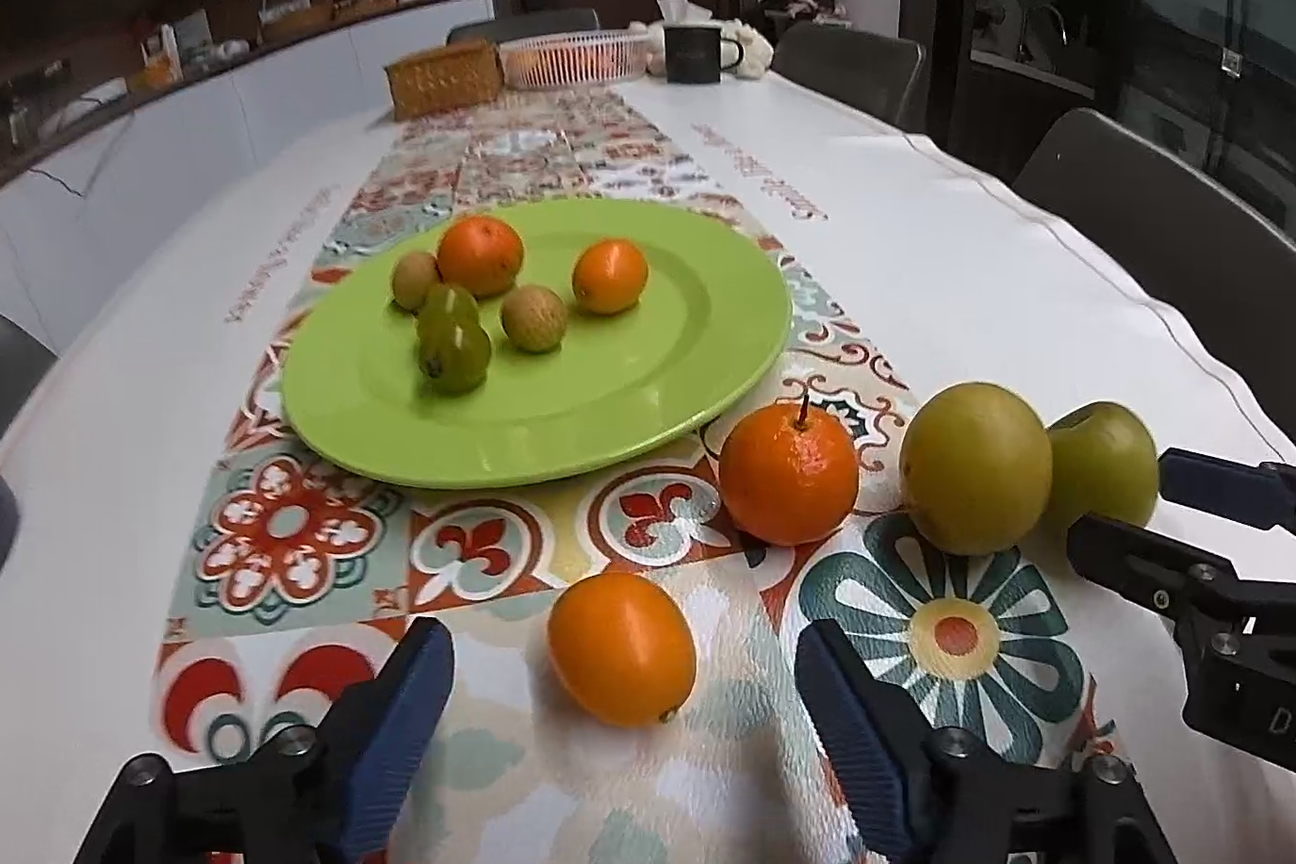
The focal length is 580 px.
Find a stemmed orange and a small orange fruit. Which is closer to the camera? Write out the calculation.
Stemmed orange: pixel (789, 473), depth ≈ 14.6 cm
Small orange fruit: pixel (622, 661), depth ≈ 11.7 cm
Comparison: 11.7 < 14.6
Closer: small orange fruit
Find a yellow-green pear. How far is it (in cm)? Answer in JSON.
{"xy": [976, 468], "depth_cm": 13.2}
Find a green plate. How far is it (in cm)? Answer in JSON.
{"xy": [631, 402], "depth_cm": 19.1}
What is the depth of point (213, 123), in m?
1.154
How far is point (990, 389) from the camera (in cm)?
14.0
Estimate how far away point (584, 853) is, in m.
0.111
